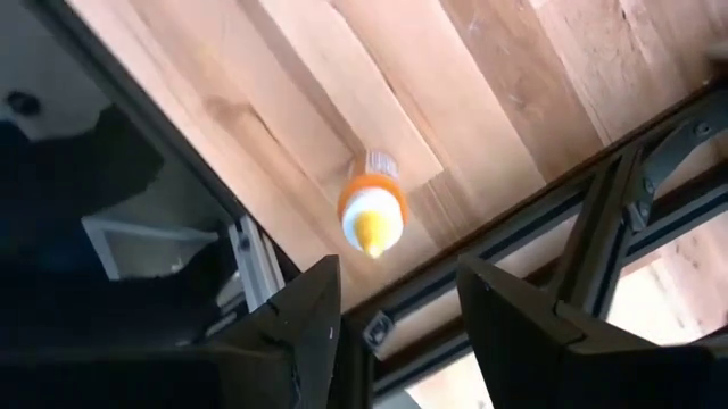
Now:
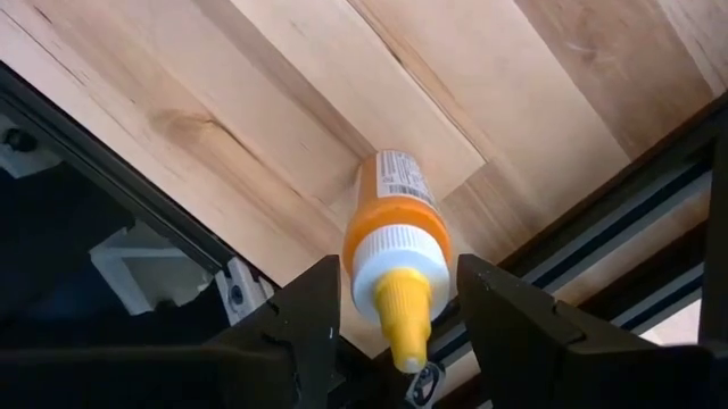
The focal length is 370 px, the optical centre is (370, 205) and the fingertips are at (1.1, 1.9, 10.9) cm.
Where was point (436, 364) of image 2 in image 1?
[389, 317]
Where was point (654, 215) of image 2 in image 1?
[548, 227]
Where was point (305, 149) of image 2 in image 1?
[315, 142]
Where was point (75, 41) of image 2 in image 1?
[163, 40]
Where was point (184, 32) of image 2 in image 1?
[244, 46]
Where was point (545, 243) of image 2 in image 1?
[480, 235]
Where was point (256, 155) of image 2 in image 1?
[279, 142]
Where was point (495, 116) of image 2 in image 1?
[454, 138]
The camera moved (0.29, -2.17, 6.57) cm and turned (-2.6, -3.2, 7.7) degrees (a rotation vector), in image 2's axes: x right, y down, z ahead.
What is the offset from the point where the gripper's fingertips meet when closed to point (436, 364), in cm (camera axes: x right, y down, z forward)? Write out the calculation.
In image 1: (389, 317)
Lens distortion: small
Without the rotation = (389, 317) rotated by (2.6, 3.2, -7.7) degrees = (423, 295)
Shift in y = 295 - 364 = -69 px
Pixels from centre = 295 - 205 = 90 px
Depth = (focal length × move down - pixels from centre × move ahead) / shift = (370 × (-2.17) - 90 × 6.57) / (-69) = (-802.9 - 591.3) / (-69) = -1394.2 / (-69) = 20.2 cm
Right of the camera = (x - centre x) × depth / focal length = (436 - 370) × 20.2 / 370 = 3.6 cm
Down from the camera = (y - centre y) × depth / focal length = (364 - 205) × 20.2 / 370 = 8.7 cm
Offset = (right, down, depth) - fingertips = (3.6, 8.7, 20.2) - (1.1, 1.9, 10.9) = (2.5, 6.8, 9.3) cm
Between the fingers? no
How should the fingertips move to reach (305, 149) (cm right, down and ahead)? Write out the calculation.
In image 1: (315, 142)
Lens distortion: small
Without the rotation = (315, 142) rotated by (2.6, 3.2, -7.7) degrees = (326, 132)
Shift in x = 326 - 305 = 21 px
Pixels from centre = 326 - 370 = -44 px
Depth = (focal length × move right - pixels from centre × move ahead) / shift = (370 × 0.29 - (-44) × 6.57) / 21 = (107.3 - (-289.08)) / 21 = 396.38 / 21 = 18.9 cm
Right of the camera = (x - centre x) × depth / focal length = (305 - 370) × 18.9 / 370 = -3.3 cm
Down from the camera = (y - centre y) × depth / focal length = (149 - 205) × 18.9 / 370 = -2.9 cm
Offset = (right, down, depth) - fingertips = (-3.3, -2.9, 18.9) - (1.1, 1.9, 10.9) = (-4.4, -4.8, 8.0) cm
Between the fingers? no
